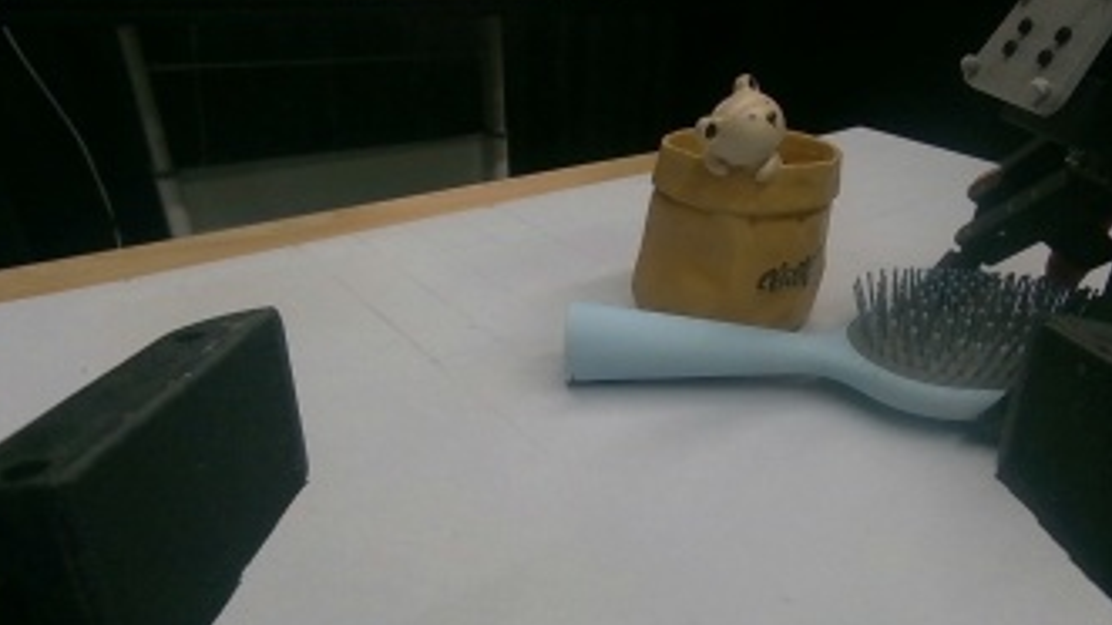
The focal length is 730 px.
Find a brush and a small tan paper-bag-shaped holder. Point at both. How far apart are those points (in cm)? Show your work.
Brush: pixel (928, 351), depth: about 26.3 cm
Small tan paper-bag-shaped holder: pixel (730, 260), depth: about 28.4 cm
Difference in the image plane: about 7.8 cm
Depth difference = 28.4 - 26.3 = 2.1 cm
Total distance = sqrt(difference in the image plane^2 + depth difference^2) = sqrt(7.8^2 + 2.1^2) = 8.1 cm
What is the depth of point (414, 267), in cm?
37.0
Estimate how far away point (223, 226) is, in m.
1.56
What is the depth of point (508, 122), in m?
1.87
